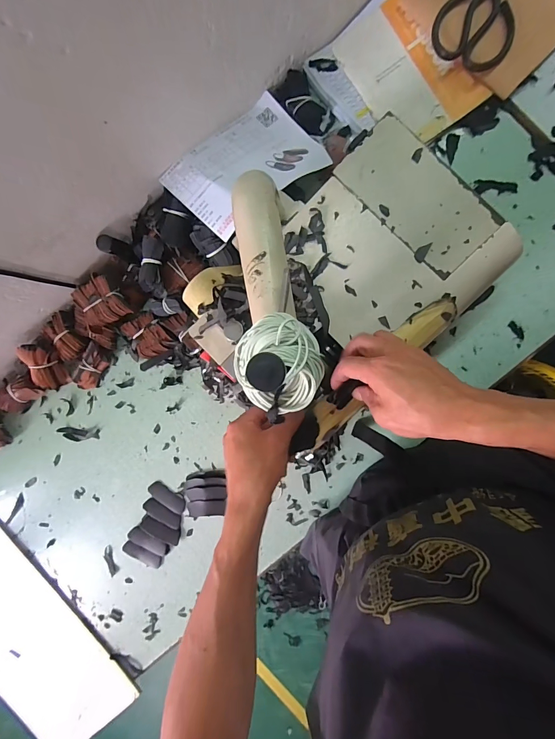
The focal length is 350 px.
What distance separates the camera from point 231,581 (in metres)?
0.316

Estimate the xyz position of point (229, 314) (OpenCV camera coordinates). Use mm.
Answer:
(-56, -64, 406)

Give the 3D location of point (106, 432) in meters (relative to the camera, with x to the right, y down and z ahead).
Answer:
(-0.297, 0.110, 0.600)

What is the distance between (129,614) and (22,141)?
0.696 m

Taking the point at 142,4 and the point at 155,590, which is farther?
the point at 155,590

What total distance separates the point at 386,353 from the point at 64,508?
0.617 meters

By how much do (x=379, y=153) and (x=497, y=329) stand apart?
0.309m

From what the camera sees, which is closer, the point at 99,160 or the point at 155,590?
the point at 99,160

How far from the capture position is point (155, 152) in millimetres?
455

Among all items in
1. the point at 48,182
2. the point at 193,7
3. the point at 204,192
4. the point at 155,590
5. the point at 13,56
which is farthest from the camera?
the point at 155,590

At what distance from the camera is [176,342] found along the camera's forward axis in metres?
0.560

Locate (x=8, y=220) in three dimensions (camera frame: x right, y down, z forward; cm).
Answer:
(-29.5, -16.3, 38.0)

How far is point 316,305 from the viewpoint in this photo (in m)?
0.401

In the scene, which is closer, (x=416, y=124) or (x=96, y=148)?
(x=96, y=148)

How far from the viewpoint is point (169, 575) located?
0.589 meters

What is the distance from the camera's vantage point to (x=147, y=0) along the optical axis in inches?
12.03

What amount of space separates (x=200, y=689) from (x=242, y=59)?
0.662 metres

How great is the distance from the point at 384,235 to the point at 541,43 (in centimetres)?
36.4

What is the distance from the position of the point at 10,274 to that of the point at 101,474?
346mm

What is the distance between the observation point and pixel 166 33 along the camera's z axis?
1.109 ft

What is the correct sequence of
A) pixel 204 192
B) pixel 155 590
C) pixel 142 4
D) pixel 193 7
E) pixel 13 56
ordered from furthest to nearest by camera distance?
pixel 155 590 > pixel 204 192 > pixel 193 7 > pixel 142 4 > pixel 13 56

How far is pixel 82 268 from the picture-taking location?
0.521m

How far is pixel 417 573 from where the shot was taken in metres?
0.262
